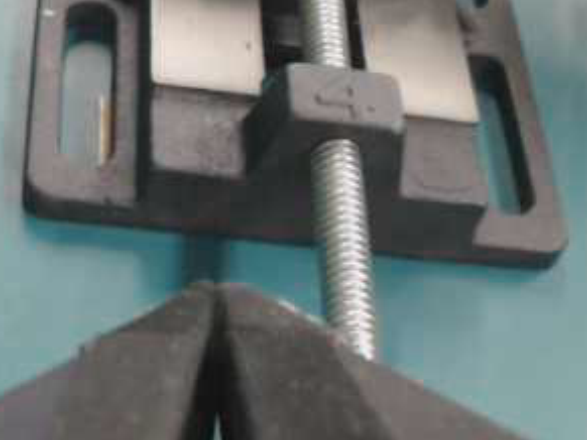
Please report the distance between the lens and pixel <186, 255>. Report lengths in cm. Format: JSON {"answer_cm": 37.1}
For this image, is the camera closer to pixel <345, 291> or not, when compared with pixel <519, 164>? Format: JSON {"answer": true}
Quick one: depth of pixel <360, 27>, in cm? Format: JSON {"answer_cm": 40.9}
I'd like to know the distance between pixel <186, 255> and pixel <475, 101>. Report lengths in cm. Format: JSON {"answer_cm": 10.6}
